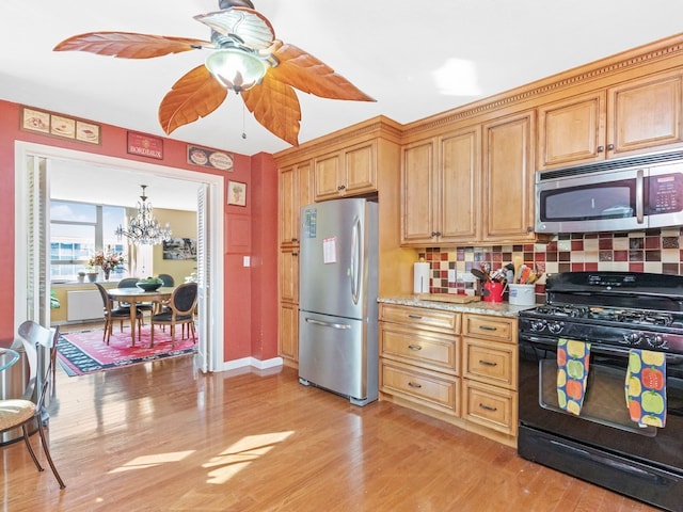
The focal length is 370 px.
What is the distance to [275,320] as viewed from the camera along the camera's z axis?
4.09m

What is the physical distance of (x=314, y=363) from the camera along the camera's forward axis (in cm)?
332

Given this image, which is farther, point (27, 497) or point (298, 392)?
point (298, 392)

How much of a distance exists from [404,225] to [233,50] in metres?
2.12

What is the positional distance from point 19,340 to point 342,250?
2342mm

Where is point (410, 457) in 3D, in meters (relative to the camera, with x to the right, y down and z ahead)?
(0.41, 1.20, 2.19)

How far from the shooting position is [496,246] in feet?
9.70

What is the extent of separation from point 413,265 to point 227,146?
2.22 metres

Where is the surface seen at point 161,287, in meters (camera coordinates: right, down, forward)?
(-2.93, 0.51, 6.00)

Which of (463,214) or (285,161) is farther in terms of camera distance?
(285,161)

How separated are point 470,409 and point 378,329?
2.99 feet

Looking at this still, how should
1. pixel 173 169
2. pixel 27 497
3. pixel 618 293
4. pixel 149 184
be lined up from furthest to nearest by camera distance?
1. pixel 149 184
2. pixel 173 169
3. pixel 618 293
4. pixel 27 497

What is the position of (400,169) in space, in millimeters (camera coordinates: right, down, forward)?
(518, -760, 3225)

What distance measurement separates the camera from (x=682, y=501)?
169 cm

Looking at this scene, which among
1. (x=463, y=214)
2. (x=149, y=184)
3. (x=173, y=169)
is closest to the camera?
(x=463, y=214)

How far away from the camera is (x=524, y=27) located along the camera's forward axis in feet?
5.95

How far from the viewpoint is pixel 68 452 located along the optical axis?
223 centimetres

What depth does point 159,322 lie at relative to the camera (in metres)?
4.96

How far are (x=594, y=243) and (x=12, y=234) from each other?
4.07m

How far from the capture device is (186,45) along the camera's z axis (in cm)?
133

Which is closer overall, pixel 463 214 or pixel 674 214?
pixel 674 214

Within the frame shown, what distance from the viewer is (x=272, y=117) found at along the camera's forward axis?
68.7 inches

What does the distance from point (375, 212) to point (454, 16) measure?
60.6 inches
